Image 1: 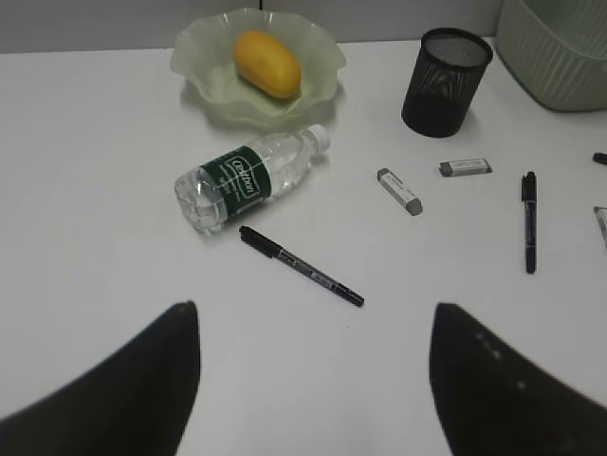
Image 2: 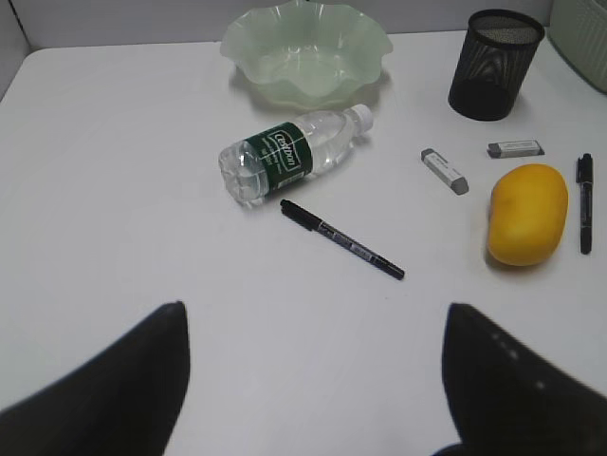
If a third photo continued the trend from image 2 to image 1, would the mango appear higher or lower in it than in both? higher
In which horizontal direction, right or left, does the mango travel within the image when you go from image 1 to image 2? right
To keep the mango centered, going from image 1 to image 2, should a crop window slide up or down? down
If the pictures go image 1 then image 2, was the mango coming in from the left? yes
